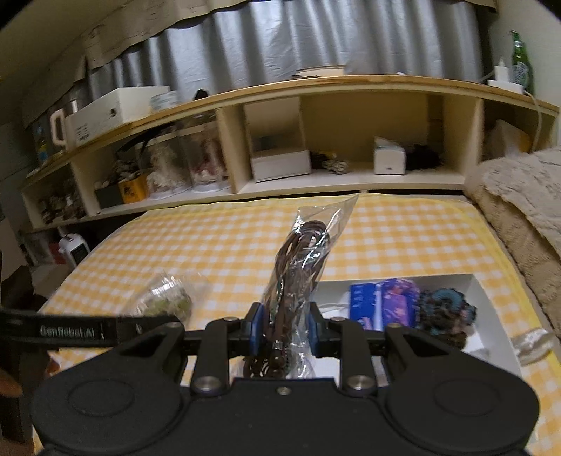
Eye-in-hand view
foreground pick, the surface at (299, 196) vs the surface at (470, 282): the surface at (470, 282)
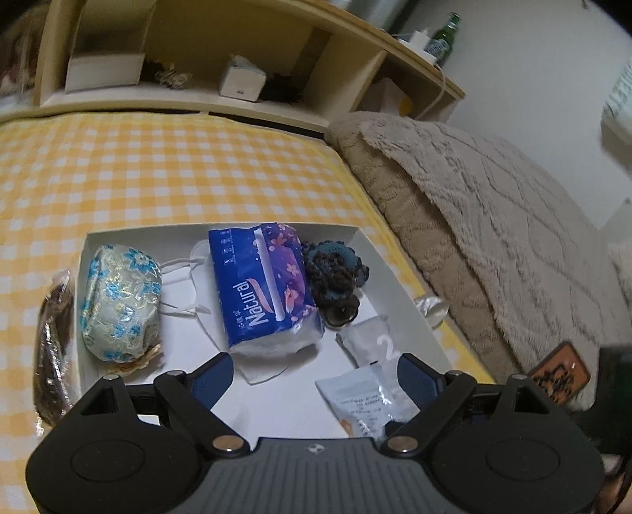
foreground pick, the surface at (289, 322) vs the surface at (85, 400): the surface at (85, 400)
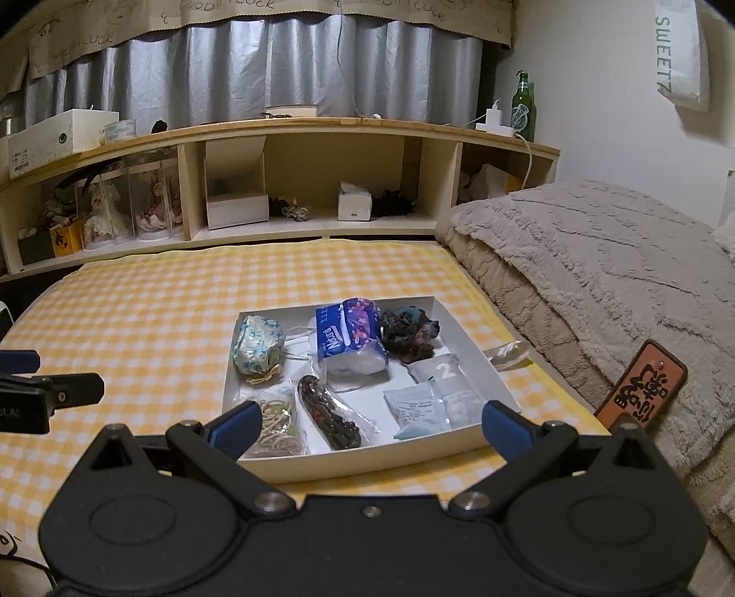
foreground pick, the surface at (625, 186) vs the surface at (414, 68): the surface at (625, 186)
